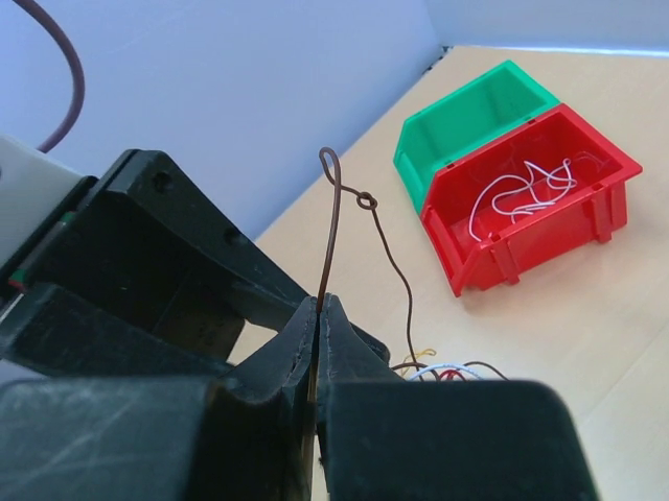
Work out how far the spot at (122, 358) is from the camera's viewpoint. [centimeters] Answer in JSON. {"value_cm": 12.8}
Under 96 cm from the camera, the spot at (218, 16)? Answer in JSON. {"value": true}
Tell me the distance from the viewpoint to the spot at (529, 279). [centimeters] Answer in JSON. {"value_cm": 40.1}
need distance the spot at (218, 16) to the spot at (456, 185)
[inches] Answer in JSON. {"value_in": 16.0}
